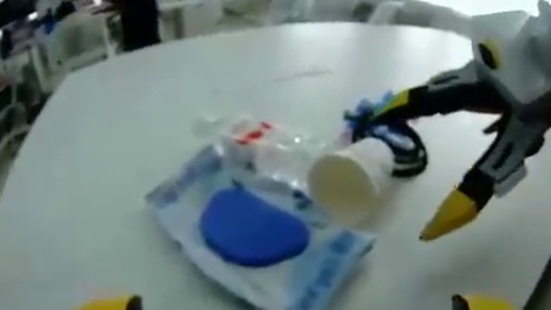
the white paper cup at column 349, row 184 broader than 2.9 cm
Yep.
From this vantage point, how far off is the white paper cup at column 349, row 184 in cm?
24.1 cm.
